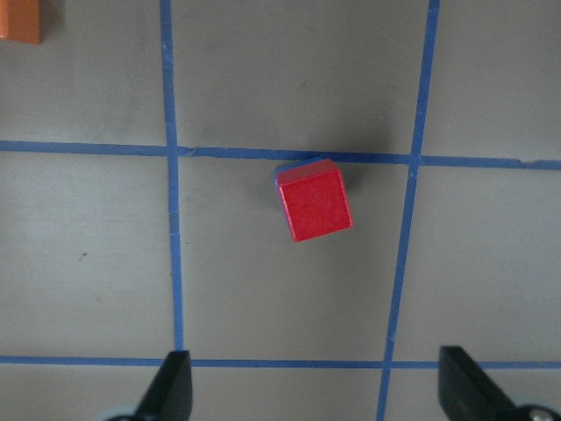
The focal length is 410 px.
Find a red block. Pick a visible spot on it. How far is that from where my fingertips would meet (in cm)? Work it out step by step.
Where the fingertips would meet: pixel (312, 357), depth ≈ 16.0 cm
Red block: pixel (310, 186), depth ≈ 31.4 cm
Ahead = object depth − fingertip depth = 31.4 − 16.0 = 15.4 cm
Right of the fingertips ≈ 1.0 cm
Down from the fingertips ≈ -7.6 cm
Straight-line distance = √(ahead² + right² + down²) = √(15.4² + 1.0² + (-7.6)²) = 17.2 cm
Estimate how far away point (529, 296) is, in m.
0.451
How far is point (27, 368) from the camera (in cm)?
45.5
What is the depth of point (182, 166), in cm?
39.6
